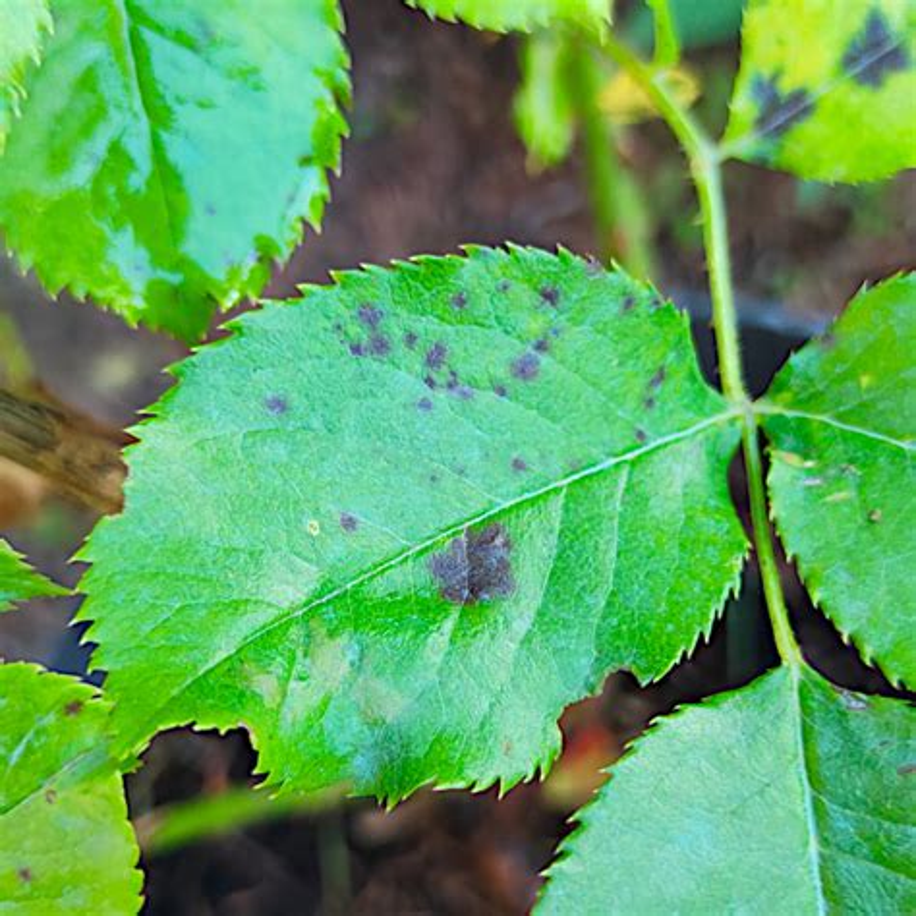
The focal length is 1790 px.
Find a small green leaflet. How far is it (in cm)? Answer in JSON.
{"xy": [418, 522], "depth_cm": 12.6}
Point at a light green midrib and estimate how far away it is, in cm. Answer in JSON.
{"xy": [424, 547], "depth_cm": 12.6}
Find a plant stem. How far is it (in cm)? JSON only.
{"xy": [723, 321], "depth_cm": 14.2}
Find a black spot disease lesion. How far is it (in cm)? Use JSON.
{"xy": [476, 567], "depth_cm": 12.7}
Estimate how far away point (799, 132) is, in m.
0.15
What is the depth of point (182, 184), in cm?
13.3
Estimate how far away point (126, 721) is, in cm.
11.9
